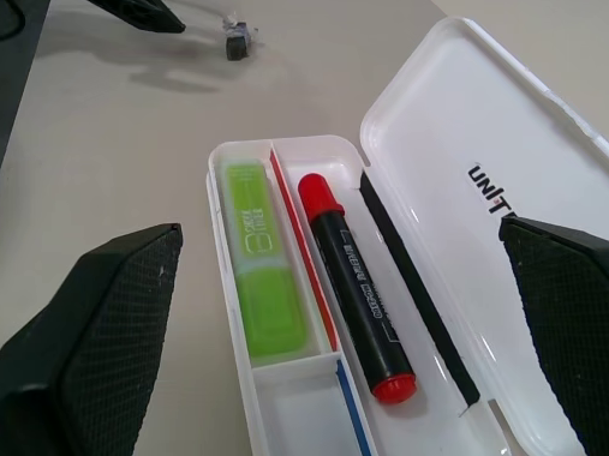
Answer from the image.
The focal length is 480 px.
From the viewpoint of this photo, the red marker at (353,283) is 22.2 centimetres away.
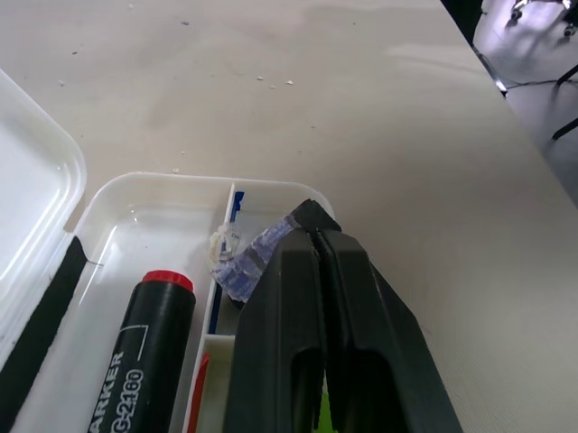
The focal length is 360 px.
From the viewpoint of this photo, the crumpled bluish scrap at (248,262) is 12.2 centimetres away.
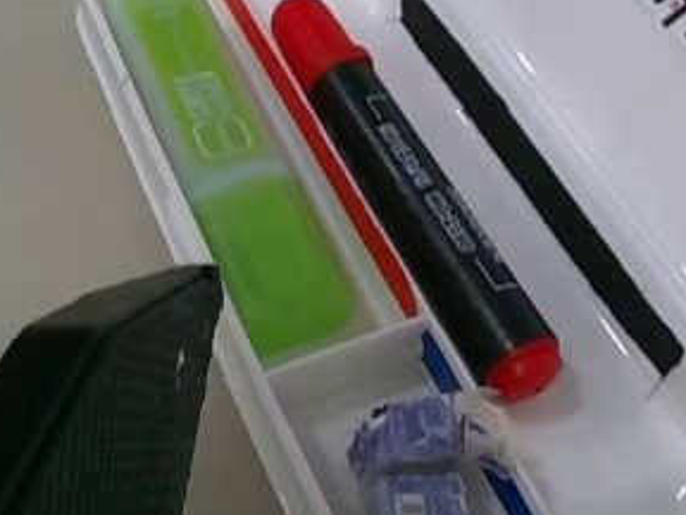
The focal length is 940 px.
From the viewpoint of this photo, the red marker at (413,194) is 21.8 centimetres away.
